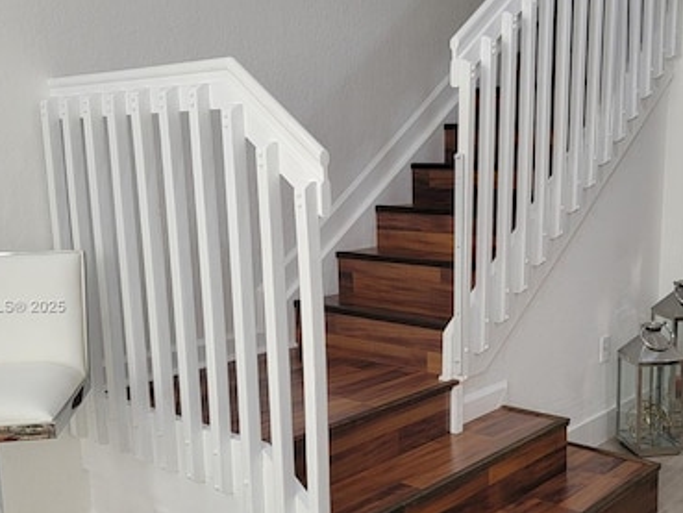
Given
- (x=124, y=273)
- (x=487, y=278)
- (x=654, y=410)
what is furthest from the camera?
(x=654, y=410)

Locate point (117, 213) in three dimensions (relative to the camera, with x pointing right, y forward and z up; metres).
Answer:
(-0.61, 2.38, 0.11)

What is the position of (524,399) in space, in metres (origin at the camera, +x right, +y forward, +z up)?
(0.72, 3.24, -0.56)

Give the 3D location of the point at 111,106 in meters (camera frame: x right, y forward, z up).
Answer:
(-0.60, 2.34, 0.39)

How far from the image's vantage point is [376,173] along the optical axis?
3.75 meters

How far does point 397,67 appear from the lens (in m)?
3.82

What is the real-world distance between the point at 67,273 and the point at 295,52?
1.46m

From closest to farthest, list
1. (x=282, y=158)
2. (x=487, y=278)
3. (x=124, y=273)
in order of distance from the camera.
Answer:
(x=282, y=158), (x=124, y=273), (x=487, y=278)

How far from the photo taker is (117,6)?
2776mm

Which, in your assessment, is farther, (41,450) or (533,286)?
(533,286)

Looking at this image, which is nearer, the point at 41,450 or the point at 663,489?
the point at 41,450

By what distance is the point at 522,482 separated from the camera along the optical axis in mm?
2743

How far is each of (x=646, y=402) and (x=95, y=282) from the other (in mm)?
2422

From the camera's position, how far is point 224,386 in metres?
2.15

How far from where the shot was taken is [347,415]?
2.46 metres

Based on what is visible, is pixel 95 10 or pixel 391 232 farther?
pixel 391 232

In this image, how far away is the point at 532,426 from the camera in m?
2.85

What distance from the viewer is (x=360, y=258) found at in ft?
11.2

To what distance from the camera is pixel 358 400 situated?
8.58ft

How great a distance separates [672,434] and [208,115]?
2596 mm

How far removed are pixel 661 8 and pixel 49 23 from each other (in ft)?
8.65

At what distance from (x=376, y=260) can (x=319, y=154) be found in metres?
1.58

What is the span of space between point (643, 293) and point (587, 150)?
0.96 m
